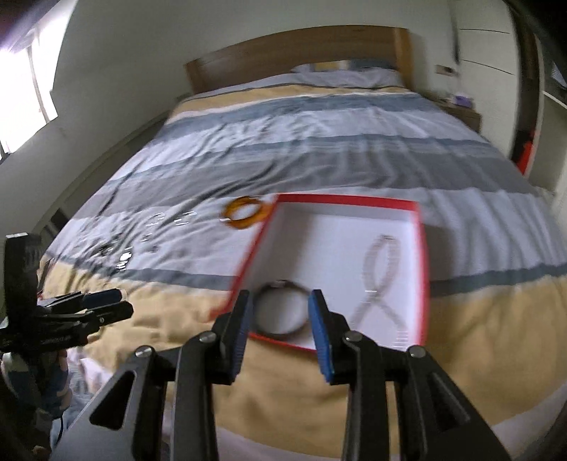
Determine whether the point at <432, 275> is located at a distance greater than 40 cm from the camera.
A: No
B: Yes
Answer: A: No
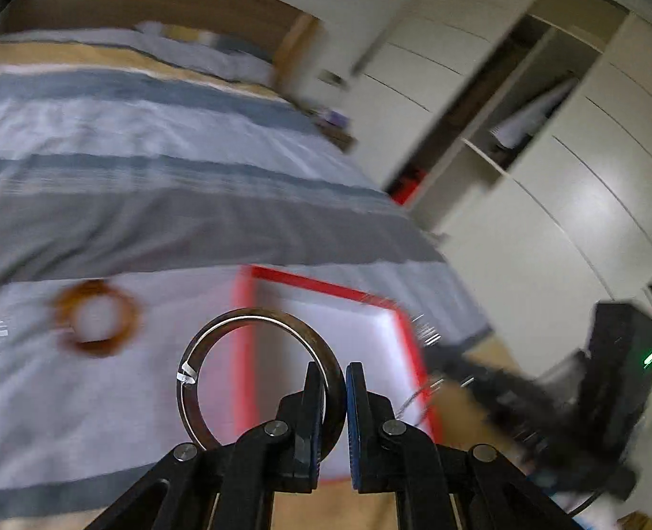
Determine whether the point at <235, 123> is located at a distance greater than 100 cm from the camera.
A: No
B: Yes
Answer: A: No
